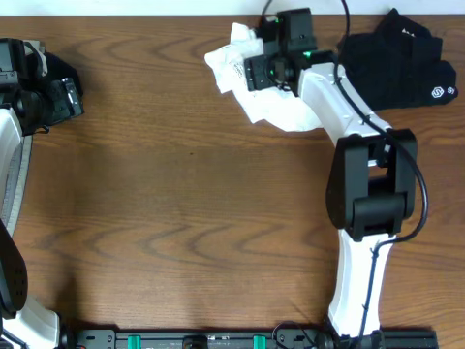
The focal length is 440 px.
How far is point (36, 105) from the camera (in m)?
0.701
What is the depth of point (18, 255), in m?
0.506
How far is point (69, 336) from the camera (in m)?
0.719
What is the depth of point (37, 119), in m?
0.719
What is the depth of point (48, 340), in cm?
65.4
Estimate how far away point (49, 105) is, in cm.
74.7
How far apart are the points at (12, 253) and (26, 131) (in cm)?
34.4
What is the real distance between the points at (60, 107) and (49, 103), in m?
0.019
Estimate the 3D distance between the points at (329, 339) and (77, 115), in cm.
55.8
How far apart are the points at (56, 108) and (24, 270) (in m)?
0.331
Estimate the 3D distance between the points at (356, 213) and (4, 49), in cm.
53.0
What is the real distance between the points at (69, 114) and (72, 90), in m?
0.046
